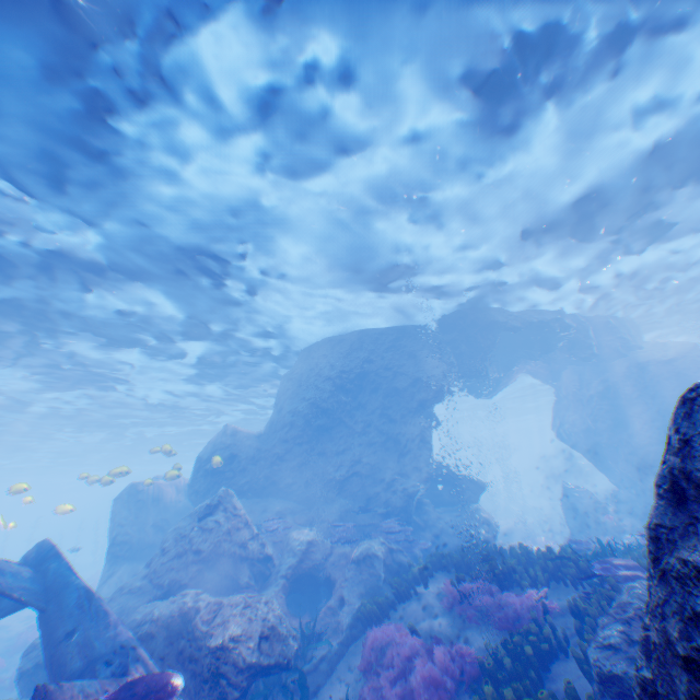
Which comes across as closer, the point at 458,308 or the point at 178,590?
the point at 178,590

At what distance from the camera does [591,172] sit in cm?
1102

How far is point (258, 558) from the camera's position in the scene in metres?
11.9

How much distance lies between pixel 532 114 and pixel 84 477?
73.1 ft

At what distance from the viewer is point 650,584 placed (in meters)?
2.54

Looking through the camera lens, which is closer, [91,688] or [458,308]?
[91,688]

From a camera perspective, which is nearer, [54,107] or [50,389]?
[54,107]

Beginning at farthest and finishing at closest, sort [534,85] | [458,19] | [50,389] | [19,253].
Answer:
[50,389] → [19,253] → [534,85] → [458,19]

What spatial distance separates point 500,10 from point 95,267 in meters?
13.5

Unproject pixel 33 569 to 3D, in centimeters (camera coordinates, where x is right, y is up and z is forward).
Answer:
(-800, -554, 884)

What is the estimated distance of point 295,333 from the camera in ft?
62.0

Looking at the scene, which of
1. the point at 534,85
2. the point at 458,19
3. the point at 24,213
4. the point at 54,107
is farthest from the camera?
the point at 24,213

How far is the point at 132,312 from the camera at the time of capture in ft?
49.5

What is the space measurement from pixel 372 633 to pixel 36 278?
1554cm

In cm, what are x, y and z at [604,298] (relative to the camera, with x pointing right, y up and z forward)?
(1430, 292, 1969)

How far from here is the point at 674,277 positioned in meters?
18.4

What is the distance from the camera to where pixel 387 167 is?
9930mm

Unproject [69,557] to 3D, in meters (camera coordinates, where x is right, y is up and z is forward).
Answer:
(-54.11, -39.97, 67.50)

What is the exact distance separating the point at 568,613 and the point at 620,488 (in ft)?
63.4

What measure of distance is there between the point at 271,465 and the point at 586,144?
17.2 meters

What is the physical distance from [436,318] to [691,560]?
17762mm

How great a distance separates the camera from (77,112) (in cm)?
761

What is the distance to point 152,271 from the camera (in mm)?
12797
